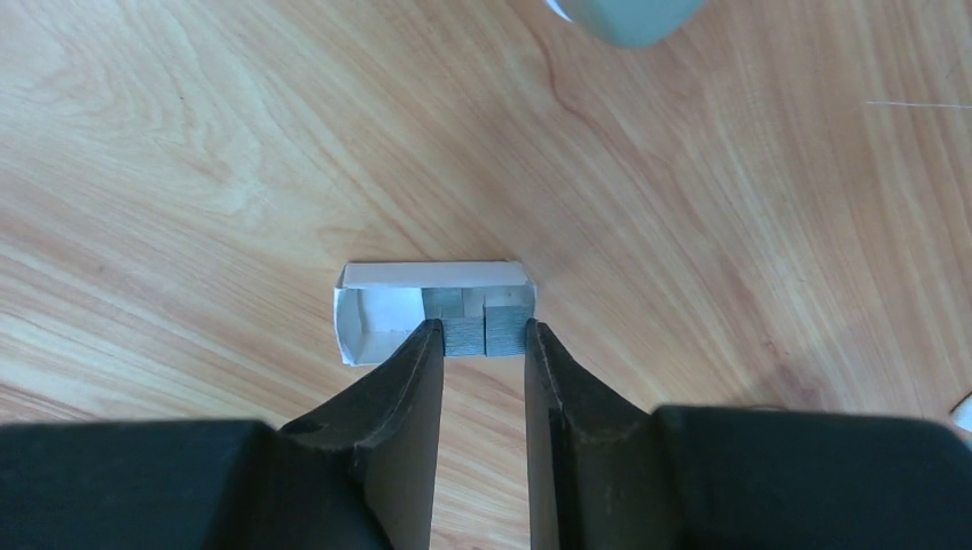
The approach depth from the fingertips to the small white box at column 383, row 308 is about 6 mm.
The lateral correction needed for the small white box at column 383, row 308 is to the left.
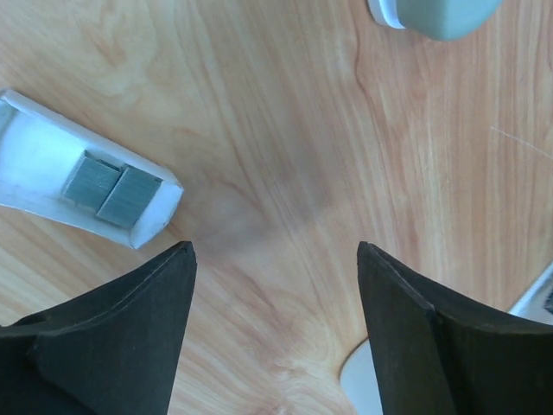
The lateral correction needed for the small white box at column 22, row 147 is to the left.
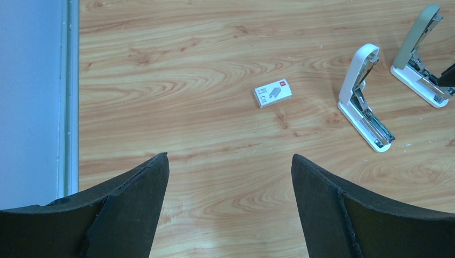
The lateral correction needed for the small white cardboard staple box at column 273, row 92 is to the right.
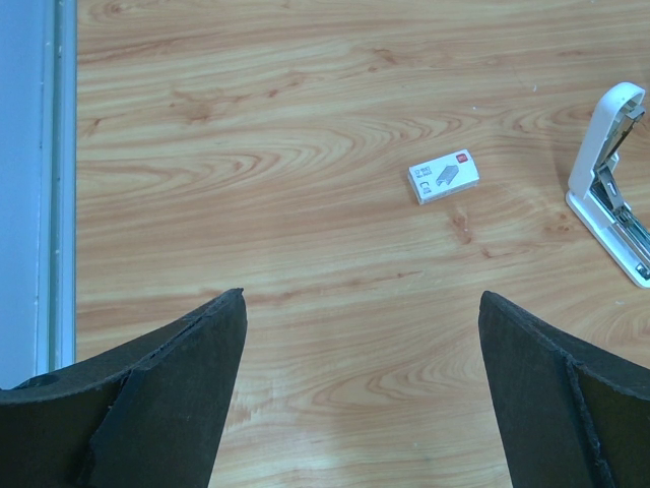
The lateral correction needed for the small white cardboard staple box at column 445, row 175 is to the right.
